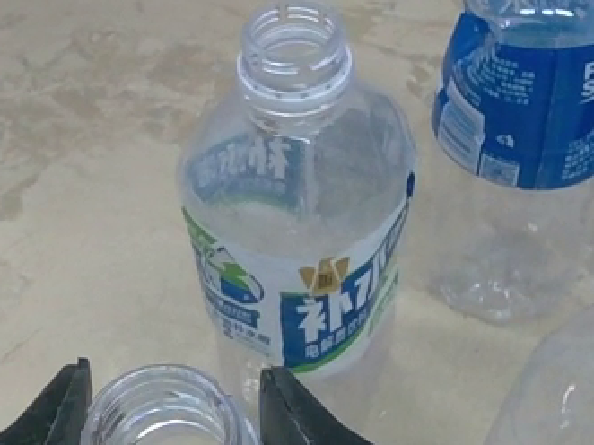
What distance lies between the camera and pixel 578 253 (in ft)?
1.20

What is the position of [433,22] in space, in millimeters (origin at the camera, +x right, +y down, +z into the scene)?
(84, -126, 502)

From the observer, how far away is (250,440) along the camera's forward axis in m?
0.13

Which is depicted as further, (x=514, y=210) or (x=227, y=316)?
(x=514, y=210)

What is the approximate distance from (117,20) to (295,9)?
0.34 meters

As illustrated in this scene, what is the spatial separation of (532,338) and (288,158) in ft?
0.66

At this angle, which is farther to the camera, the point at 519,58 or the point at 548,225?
the point at 548,225

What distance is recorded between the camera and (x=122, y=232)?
409 mm

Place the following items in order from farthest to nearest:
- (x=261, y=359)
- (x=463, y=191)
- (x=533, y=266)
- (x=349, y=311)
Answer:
(x=533, y=266), (x=463, y=191), (x=261, y=359), (x=349, y=311)

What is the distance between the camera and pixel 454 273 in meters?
0.37

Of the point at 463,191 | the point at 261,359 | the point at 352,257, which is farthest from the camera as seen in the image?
the point at 463,191

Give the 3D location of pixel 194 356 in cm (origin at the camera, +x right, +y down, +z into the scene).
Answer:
(-4.9, 6.2, 36.3)

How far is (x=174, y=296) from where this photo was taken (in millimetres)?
384

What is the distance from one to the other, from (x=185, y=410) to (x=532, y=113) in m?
0.17

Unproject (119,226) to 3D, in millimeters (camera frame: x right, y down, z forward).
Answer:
(-96, 2, 412)

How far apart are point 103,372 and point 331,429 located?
27.3cm

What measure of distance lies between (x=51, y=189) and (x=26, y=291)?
6.8cm

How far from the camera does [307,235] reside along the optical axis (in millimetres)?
227

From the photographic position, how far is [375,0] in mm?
519

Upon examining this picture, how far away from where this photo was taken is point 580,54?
241 mm

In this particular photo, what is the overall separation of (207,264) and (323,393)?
79 millimetres

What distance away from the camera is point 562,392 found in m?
0.18

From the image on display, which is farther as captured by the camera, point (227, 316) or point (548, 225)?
point (548, 225)
